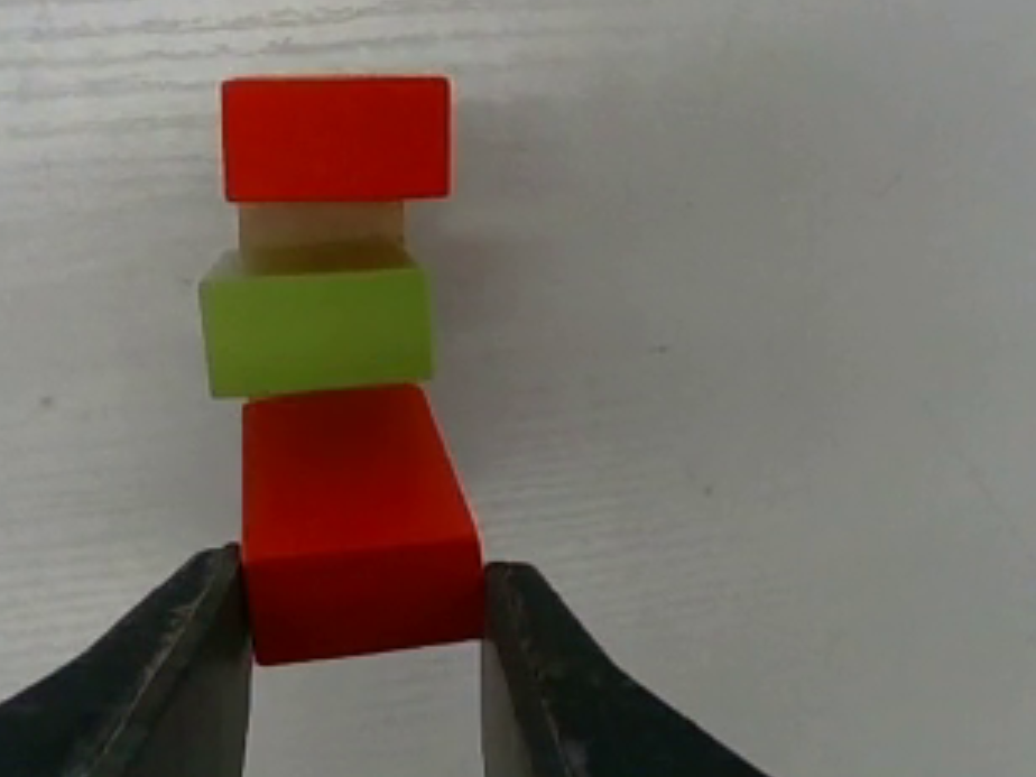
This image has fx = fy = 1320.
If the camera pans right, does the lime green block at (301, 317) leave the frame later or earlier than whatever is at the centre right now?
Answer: earlier
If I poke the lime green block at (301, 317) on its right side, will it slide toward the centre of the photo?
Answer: no
